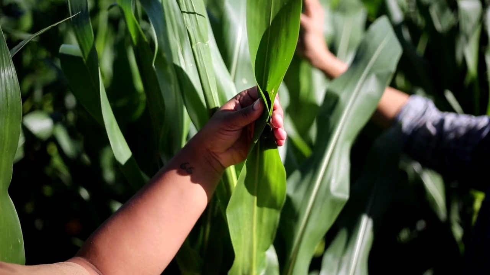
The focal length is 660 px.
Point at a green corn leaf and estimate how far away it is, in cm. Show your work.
Position in the image: (108, 116)
Edges: (64, 44), (141, 185)
Size in the image = √((141 - 64)² + (185 - 44)²) = 161 px
True size ≈ 28.0 cm
Depth = focal length × true size / size in the image = 660 × 28.0 / 161 = 114.8 cm
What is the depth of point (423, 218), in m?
1.543
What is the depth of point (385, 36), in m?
1.327
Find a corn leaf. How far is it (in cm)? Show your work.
Position in the image: (257, 208)
Edges: (245, 274), (269, 133)
Size in the image = √((269 - 245)² + (274 - 133)²) = 143 px
True size ≈ 23.6 cm
Depth = focal length × true size / size in the image = 660 × 23.6 / 143 = 108.9 cm
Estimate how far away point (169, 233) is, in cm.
100.9
